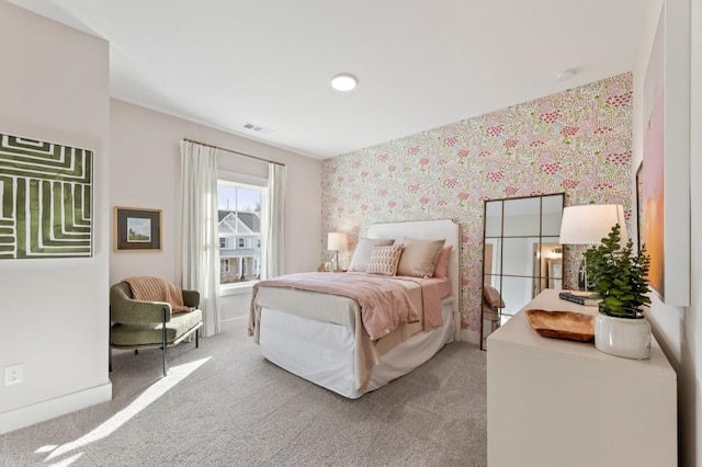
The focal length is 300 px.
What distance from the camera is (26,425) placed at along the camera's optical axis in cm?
186

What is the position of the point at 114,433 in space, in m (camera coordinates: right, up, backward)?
(-1.43, -1.21, -1.81)

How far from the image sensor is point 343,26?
2.04m

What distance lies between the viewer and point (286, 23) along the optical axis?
2012 mm

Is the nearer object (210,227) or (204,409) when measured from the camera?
(204,409)

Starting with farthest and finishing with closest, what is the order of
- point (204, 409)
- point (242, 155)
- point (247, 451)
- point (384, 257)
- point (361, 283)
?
1. point (242, 155)
2. point (384, 257)
3. point (361, 283)
4. point (204, 409)
5. point (247, 451)

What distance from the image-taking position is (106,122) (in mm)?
2229

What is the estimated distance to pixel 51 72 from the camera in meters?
2.00

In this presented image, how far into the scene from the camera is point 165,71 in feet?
8.53

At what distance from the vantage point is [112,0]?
1.83m

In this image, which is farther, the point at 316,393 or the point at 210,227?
the point at 210,227

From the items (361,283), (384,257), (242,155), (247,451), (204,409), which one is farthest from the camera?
(242,155)

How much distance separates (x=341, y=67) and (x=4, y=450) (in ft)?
10.9

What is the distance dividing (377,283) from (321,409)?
1061mm

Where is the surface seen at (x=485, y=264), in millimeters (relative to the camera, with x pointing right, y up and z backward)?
(1497, -348, -3320)

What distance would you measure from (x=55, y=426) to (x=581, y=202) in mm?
4372

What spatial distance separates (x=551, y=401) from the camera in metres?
0.98

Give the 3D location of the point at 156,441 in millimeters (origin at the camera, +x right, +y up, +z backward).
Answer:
(-1138, -1215, -1742)

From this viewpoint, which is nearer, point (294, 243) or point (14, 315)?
point (14, 315)

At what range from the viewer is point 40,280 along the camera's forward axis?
194cm

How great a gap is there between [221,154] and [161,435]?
10.4ft

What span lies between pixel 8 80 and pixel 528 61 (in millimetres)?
3655

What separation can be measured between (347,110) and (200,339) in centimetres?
317
